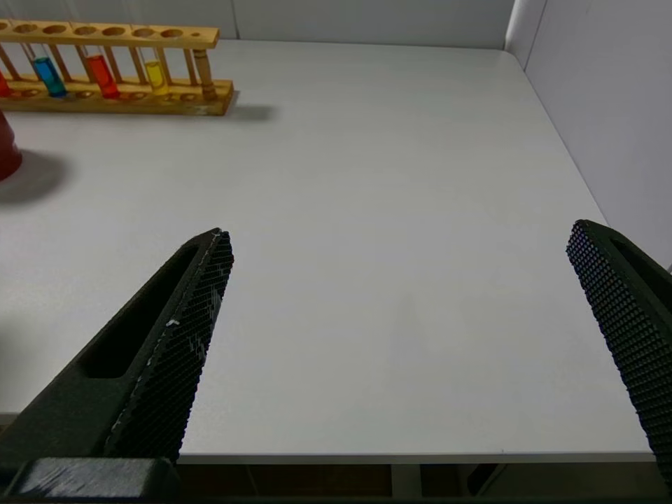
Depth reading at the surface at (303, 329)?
37 centimetres.
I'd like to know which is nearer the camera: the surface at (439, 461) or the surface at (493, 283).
The surface at (439, 461).
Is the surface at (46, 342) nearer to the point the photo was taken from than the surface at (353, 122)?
Yes.
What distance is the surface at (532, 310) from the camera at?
38 centimetres.
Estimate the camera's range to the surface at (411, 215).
46 centimetres.
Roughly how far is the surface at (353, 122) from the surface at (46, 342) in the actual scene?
42 centimetres.
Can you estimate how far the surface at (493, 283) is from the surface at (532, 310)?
4 centimetres.
